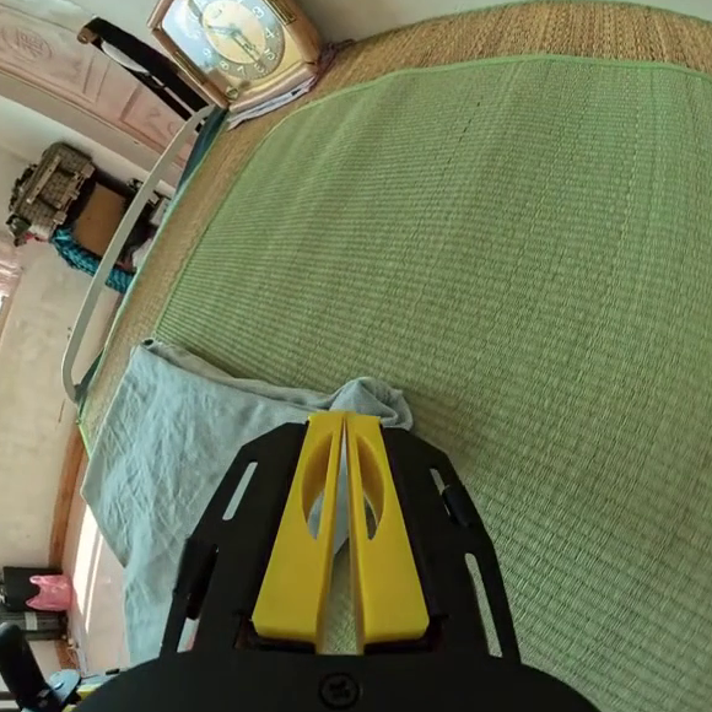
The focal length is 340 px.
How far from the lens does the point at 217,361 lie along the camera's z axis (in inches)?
15.03

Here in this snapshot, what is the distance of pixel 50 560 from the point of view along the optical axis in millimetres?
1982

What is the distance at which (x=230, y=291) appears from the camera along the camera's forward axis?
1.373 feet

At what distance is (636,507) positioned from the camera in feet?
0.427

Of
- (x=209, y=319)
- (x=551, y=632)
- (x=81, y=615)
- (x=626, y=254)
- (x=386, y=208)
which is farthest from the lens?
(x=81, y=615)

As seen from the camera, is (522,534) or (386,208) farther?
(386,208)

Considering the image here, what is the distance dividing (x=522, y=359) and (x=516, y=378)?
0.013 metres

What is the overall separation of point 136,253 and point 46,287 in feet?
3.510

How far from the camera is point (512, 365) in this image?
0.649 ft

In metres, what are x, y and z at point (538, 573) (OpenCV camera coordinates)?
(0.100, 0.110, 0.144)

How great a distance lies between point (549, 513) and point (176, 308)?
55.4 centimetres

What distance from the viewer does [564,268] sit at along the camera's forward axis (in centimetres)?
19.8

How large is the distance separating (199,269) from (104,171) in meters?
1.847

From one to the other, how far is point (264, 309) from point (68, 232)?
6.661ft

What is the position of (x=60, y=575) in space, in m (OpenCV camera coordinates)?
(-2.774, 1.870, 1.999)

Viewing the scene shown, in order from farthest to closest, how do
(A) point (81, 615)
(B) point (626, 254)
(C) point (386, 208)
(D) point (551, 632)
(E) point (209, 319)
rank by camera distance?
1. (A) point (81, 615)
2. (E) point (209, 319)
3. (C) point (386, 208)
4. (B) point (626, 254)
5. (D) point (551, 632)

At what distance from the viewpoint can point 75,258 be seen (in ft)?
5.590

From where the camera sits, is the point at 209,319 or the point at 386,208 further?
the point at 209,319

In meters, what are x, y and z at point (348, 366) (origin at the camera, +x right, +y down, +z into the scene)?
(-0.006, 0.008, 0.269)

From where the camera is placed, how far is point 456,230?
0.835ft

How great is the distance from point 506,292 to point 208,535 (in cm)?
21.6

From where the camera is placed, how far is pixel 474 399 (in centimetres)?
20.4

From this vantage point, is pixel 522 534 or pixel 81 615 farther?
pixel 81 615
